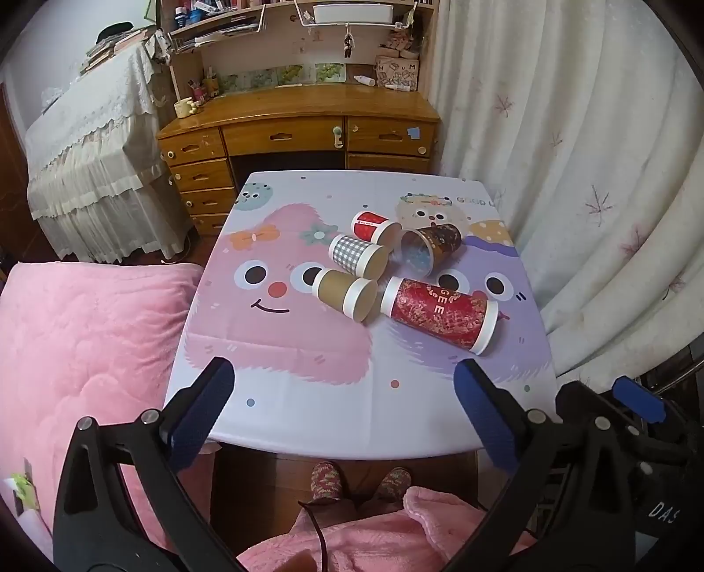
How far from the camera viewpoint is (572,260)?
1.304 feet

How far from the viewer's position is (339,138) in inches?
41.20

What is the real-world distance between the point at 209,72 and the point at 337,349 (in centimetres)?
184.7

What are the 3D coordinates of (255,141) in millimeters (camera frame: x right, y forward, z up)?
(-404, 1059, 642)

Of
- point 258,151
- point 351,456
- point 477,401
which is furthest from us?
point 258,151

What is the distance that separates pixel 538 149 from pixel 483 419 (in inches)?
26.12

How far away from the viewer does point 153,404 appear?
493mm

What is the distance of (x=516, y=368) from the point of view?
0.414 metres

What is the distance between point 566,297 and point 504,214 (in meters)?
0.335

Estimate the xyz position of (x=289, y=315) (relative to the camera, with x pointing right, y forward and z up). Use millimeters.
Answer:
(-102, 489, -58)

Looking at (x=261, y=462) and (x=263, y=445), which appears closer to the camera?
(x=263, y=445)

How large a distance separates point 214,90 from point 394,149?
1.275 m

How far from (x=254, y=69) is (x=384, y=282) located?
5.424ft

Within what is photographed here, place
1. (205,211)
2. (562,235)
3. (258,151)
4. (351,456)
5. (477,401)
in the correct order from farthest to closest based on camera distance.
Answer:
(205,211)
(258,151)
(562,235)
(351,456)
(477,401)

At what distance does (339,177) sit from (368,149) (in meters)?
0.438

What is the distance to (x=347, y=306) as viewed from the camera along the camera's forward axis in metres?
0.433

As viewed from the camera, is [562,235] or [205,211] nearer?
[562,235]

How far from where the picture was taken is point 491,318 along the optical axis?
374 mm

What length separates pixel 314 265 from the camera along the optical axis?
556 millimetres

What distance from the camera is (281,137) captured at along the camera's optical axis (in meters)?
1.048

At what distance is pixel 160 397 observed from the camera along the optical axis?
505 millimetres

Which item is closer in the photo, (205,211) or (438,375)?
(438,375)

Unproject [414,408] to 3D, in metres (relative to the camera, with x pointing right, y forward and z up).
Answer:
(0.111, 0.388, -0.198)
